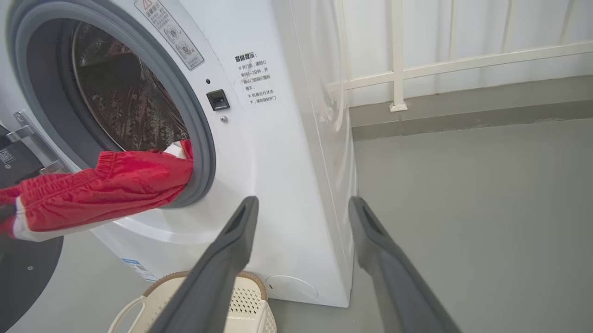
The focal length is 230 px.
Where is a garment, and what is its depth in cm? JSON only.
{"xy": [66, 202], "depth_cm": 20.9}
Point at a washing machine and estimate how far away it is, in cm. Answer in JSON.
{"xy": [136, 74], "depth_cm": 55.1}
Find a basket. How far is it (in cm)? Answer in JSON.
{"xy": [242, 316], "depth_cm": 47.1}
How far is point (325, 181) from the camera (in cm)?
30.2
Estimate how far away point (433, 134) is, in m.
0.899
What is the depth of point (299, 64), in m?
0.227
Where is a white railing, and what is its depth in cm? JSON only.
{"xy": [482, 59], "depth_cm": 80.6}
